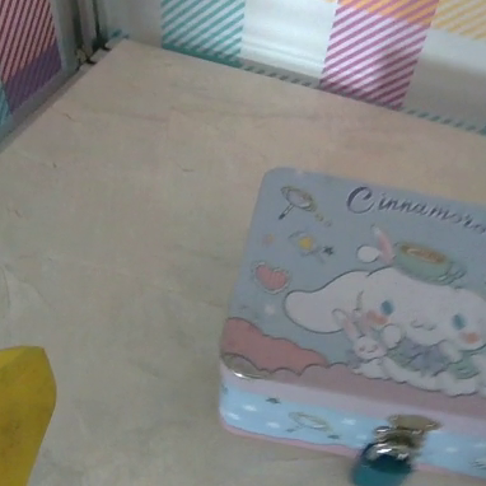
With col = int(2 * x / width), which index would the small dark teal padlock located at 386,462 get, column 0 or column 1?
Column 1.
Which way should I slide the picture under the crop box to centre the light-blue tin box located at 407,283, right or left?
Left.
If this image were displayed normally, would the small dark teal padlock located at 386,462 show up on the left or right half?
Right.
